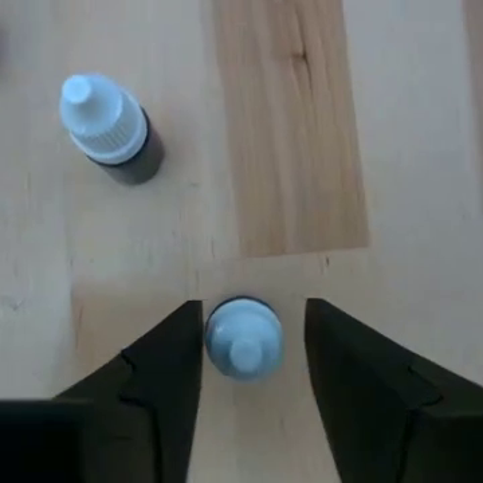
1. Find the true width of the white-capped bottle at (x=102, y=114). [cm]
About 1.7 cm, judging by the image.
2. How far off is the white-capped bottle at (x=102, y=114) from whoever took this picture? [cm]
The camera is 9.1 cm from the white-capped bottle at (x=102, y=114).
